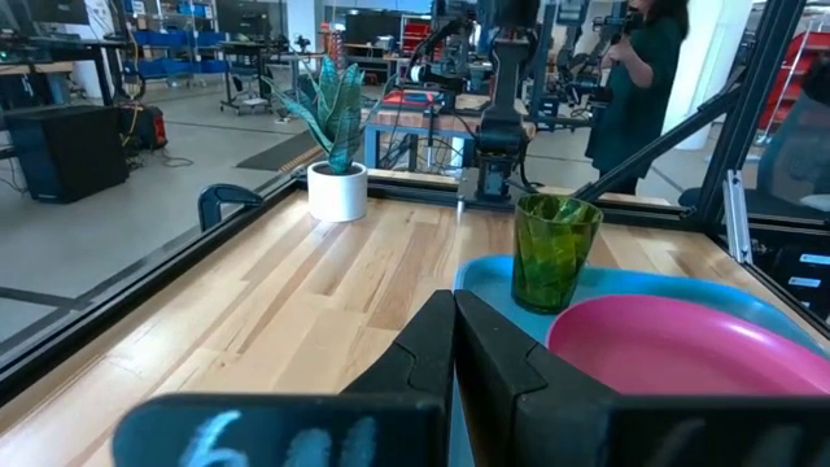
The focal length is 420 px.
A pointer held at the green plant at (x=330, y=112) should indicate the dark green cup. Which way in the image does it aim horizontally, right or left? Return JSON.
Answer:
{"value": "right"}
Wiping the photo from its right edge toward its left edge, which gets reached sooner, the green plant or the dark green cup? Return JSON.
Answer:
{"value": "the dark green cup"}
